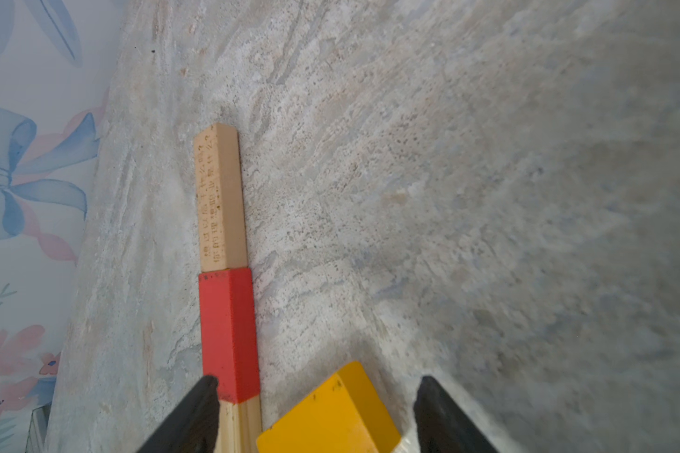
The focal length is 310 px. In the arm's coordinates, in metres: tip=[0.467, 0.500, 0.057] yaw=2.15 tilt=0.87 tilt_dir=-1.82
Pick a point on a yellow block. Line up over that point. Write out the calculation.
Yellow block: pixel (328, 435)
Going straight down, the gripper lands at: (377, 364)
Error right in the picture: about -0.013 m
Error up in the picture: about -0.024 m
Picture right, in the arm's axes = (cos(yaw), sin(yaw)) = (cos(2.15), sin(2.15)) = (-0.547, 0.837)
Picture up, in the arm's axes = (-sin(yaw), cos(yaw)) = (-0.837, -0.547)
Move = error right * picture right + error up * picture up = -0.013 * (-0.547, 0.837) + (-0.024) * (-0.837, -0.547) = (0.027, 0.002) m
Goal = tip + move = (0.467, 0.500) + (0.027, 0.002) = (0.494, 0.502) m
Length of the move = sqrt(0.027^2 + 0.002^2) = 0.027 m
Lined up to begin with (within 0.02 m)? 0.027 >= 0.02, so no
